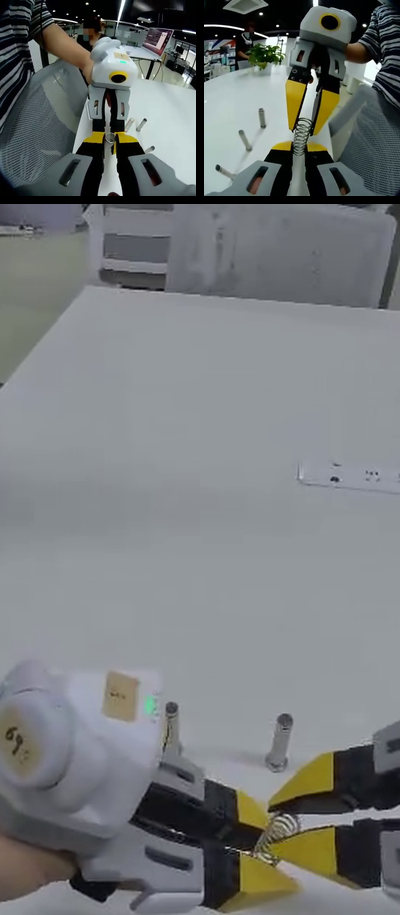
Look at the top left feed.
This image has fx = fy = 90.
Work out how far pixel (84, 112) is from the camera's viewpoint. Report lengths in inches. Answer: It's roughly 11.9 inches from the lens.
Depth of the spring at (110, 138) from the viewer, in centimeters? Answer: About 11.9 centimeters from the camera.
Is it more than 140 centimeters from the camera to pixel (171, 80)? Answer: yep
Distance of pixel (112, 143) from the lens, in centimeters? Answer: Approximately 11.6 centimeters.
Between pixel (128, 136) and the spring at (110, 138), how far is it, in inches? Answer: Straight line: 1.3 inches.
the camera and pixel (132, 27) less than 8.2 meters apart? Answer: yep
